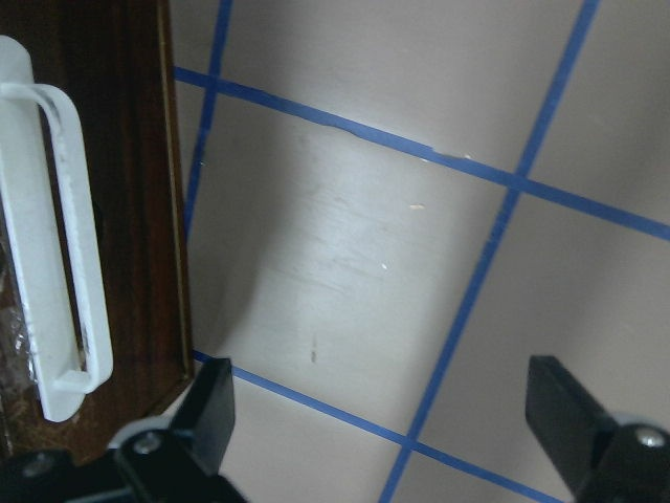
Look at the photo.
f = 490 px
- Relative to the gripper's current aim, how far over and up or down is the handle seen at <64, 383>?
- 16.9 centimetres to the left, then 5.8 centimetres down
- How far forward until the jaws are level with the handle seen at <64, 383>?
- 9.9 centimetres
